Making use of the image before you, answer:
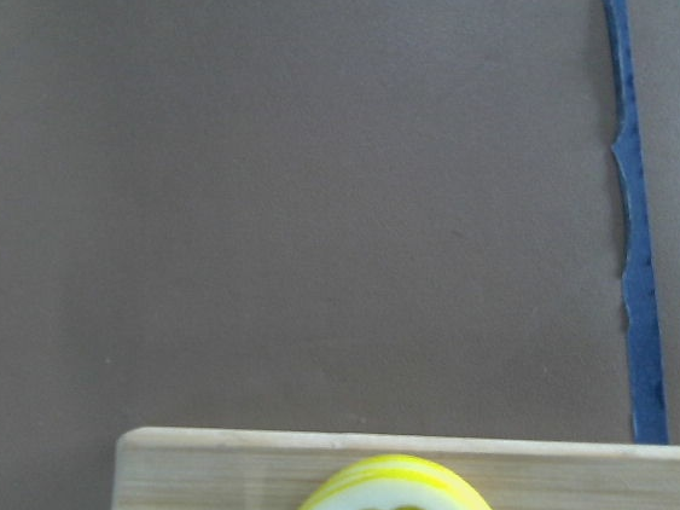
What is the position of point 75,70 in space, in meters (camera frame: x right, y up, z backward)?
(-0.096, 0.067, -0.202)

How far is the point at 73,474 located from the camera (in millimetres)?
178

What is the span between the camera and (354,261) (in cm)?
18.5

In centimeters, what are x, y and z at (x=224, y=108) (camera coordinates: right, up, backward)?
(-4.1, 5.2, -19.6)

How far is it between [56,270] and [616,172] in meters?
0.191

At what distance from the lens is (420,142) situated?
0.190 meters

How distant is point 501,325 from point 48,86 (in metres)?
0.180

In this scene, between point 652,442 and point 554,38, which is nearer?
point 652,442

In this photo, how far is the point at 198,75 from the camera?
0.652ft

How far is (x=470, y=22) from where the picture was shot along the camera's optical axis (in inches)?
7.72

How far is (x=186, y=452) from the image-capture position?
6.39 inches

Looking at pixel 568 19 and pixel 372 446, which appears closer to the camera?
pixel 372 446

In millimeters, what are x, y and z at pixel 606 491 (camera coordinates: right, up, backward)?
(73, -64, -153)

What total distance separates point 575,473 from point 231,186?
0.137 meters

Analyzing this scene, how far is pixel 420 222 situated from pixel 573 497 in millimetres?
91

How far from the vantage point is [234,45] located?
0.200 m

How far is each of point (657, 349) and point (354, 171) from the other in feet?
0.365

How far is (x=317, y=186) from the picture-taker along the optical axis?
190 millimetres

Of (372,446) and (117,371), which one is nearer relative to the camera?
(372,446)

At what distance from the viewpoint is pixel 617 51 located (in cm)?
19.1
